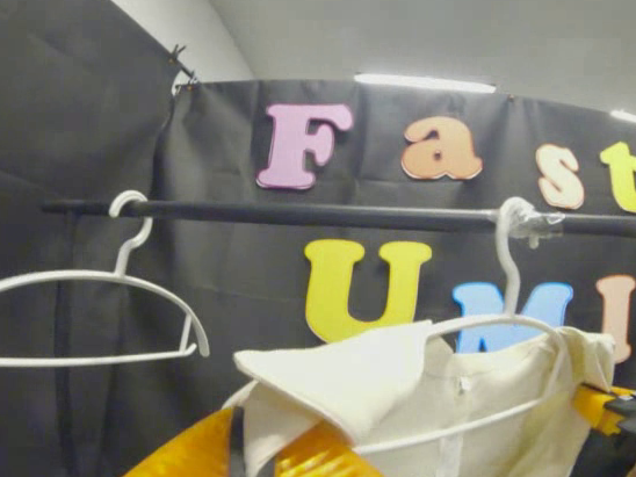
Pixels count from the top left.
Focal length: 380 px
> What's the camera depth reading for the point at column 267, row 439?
0.10 metres
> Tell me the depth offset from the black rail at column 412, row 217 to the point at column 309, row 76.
2.64 metres
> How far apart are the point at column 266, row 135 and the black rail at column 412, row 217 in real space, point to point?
1.01 metres
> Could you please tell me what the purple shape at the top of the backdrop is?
A letter F
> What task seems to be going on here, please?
Handling a garment on a hanger
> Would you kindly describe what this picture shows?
Two white hangers are on a black rail, one empty and one with a cream garment near orange gripper fingers, in front of a dark backdrop with colourful letters.
